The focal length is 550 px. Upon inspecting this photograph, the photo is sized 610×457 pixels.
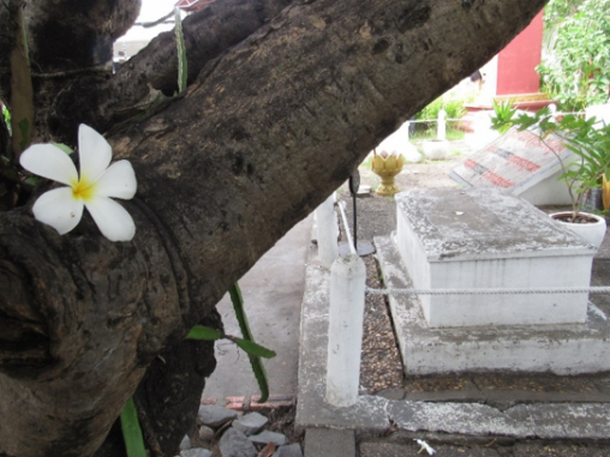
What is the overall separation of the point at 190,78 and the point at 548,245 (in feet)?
8.91

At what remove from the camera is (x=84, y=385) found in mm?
779

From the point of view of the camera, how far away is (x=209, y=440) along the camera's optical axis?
9.28 feet

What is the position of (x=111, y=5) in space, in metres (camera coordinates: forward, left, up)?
(1.16, 0.41, 0.47)

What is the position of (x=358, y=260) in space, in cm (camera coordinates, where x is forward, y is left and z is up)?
(258, -25, -15)

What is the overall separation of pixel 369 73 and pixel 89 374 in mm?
614

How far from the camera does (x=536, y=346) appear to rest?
3.11 meters

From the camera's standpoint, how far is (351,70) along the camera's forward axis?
2.84 ft

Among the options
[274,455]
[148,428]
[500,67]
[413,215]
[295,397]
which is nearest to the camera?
[148,428]

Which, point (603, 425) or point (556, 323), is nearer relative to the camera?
point (603, 425)

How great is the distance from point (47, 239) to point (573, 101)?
422 inches

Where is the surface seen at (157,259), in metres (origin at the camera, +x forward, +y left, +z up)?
(0.79, 0.21, -0.05)

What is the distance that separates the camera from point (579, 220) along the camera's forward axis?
4.69m

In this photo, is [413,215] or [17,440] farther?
[413,215]

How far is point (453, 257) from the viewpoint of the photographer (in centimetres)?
318

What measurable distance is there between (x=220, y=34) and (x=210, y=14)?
44 mm

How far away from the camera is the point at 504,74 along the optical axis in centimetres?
1160

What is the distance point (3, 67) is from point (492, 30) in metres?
0.95

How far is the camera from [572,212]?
4.75m

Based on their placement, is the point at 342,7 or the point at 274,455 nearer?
the point at 342,7

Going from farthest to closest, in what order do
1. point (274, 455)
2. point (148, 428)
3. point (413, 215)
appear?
point (413, 215)
point (274, 455)
point (148, 428)

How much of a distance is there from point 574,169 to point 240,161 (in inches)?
248

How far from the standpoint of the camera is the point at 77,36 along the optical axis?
1.15m
